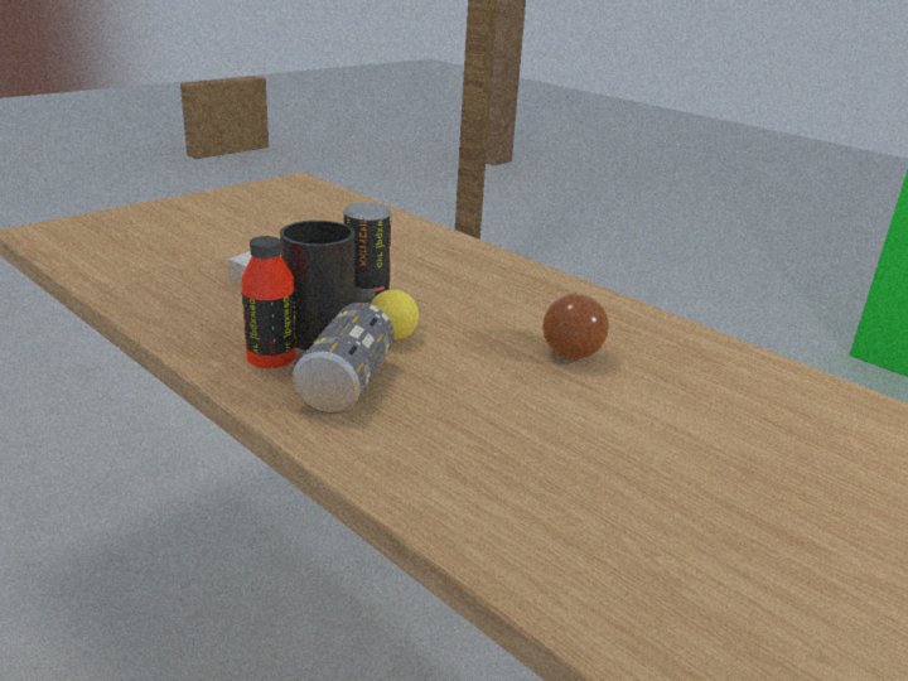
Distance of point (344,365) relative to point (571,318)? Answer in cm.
25.5
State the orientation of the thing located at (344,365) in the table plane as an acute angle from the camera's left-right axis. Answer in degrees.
78
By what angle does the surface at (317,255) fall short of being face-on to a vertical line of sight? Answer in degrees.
90
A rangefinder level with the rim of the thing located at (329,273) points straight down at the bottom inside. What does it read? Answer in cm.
11.8
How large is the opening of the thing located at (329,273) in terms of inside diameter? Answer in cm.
7.1
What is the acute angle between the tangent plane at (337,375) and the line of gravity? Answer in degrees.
0
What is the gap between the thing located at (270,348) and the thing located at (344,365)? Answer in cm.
3.6
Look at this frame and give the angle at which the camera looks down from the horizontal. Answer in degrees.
27
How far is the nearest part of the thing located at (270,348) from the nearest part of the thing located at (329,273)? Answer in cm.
0.5
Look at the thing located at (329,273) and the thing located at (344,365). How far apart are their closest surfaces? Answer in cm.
0.9
